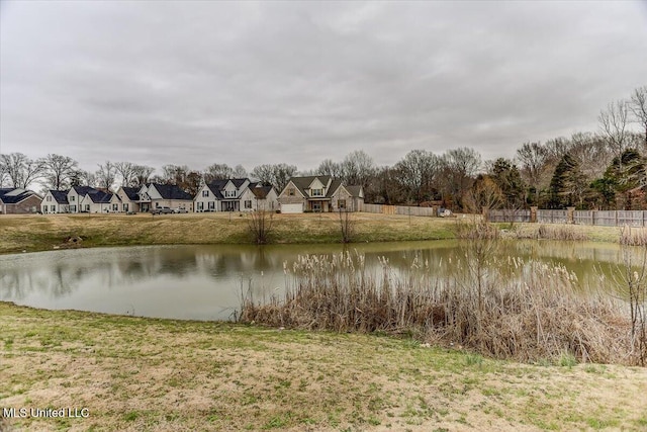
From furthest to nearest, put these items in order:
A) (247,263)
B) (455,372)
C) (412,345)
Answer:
(247,263), (412,345), (455,372)

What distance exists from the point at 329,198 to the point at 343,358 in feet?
172

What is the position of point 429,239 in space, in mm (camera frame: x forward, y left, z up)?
(35688, -11088, -2440)

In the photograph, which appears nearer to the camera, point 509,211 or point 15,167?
point 509,211

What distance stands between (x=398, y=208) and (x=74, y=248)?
41.2 m

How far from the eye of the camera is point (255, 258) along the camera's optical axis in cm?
2489

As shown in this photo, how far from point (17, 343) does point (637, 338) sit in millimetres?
12829

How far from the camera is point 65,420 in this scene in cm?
432

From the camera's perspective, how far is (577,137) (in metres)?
61.3

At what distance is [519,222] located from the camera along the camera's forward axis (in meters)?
41.5

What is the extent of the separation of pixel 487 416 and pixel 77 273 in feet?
72.4

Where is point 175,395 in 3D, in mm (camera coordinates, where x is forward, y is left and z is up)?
(5000, 2178, -2631)

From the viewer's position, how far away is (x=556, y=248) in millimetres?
25469

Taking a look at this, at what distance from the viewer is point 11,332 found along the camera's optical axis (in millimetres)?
7875

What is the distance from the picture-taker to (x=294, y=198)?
58125 millimetres

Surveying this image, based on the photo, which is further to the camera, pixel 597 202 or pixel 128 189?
pixel 128 189

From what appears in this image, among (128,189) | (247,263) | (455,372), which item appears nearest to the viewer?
(455,372)

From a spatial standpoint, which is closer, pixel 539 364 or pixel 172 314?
pixel 539 364

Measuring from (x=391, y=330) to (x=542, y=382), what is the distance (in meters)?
4.25

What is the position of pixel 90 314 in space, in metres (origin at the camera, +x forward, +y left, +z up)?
(10.97, 7.52, -3.16)

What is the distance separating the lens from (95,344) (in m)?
7.24

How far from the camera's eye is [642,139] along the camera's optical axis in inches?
1545

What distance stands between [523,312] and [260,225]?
29729mm
